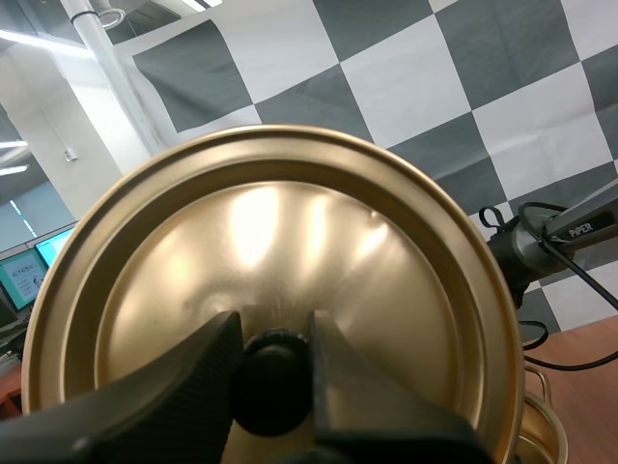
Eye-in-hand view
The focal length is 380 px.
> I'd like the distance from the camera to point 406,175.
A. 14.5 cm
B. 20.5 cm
A
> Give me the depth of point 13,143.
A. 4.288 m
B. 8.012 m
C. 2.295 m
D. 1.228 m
A
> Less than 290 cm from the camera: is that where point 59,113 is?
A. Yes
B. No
B
